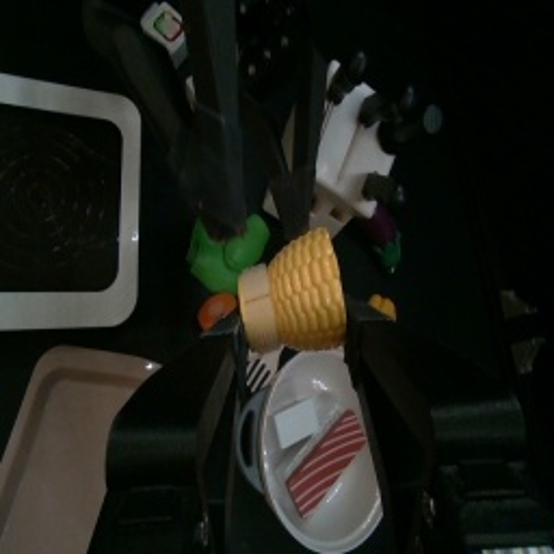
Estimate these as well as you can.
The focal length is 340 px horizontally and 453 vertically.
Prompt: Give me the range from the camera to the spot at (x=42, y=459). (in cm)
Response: Around 23.1 cm

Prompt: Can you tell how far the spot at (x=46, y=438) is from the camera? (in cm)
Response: Around 23.5 cm

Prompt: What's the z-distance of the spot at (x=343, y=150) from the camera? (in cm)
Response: Around 26.4 cm

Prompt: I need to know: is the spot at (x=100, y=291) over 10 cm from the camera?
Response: Yes

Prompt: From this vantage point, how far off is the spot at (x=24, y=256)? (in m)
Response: Around 0.243 m

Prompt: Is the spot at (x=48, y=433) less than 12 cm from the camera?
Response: No

